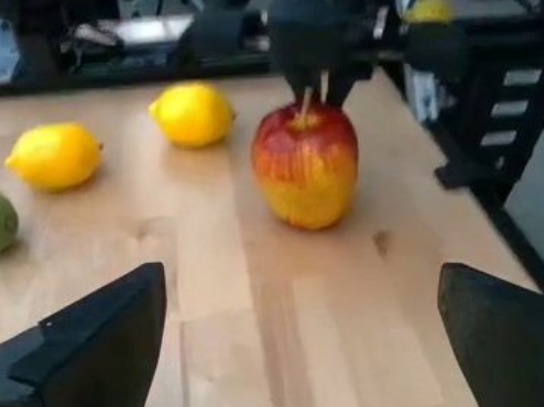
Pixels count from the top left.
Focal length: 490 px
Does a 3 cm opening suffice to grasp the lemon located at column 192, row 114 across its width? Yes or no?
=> no
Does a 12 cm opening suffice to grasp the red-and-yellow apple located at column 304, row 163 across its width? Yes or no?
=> yes
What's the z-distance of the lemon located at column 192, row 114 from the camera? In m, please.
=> approx. 0.413 m
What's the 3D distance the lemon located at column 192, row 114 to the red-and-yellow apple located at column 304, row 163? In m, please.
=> approx. 0.140 m
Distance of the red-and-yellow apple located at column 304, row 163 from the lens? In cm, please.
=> approx. 31.4 cm
